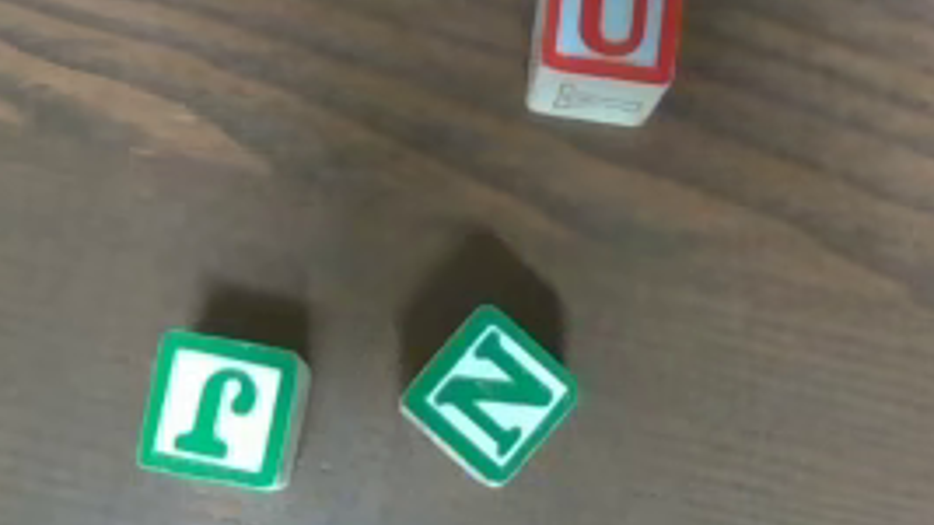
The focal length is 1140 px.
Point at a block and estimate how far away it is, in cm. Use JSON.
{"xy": [610, 1], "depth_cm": 25.2}
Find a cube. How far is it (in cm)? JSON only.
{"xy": [229, 400], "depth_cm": 24.1}
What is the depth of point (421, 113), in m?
0.279
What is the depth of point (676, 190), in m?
0.282
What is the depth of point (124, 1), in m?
0.277
